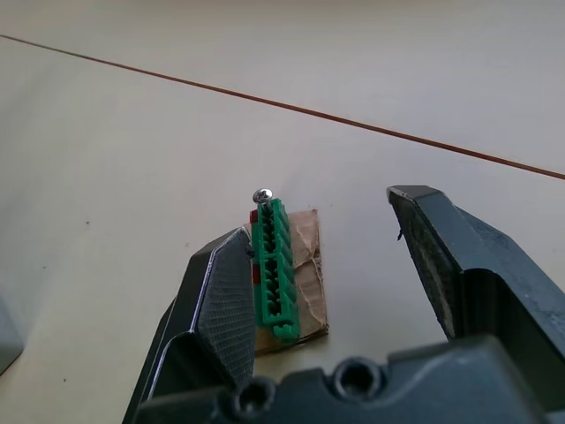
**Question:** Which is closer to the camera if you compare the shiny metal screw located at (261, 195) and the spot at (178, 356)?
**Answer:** the spot at (178, 356)

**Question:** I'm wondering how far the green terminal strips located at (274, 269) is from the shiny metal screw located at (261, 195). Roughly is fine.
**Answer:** 31mm

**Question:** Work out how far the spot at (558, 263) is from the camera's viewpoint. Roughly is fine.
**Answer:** 110mm

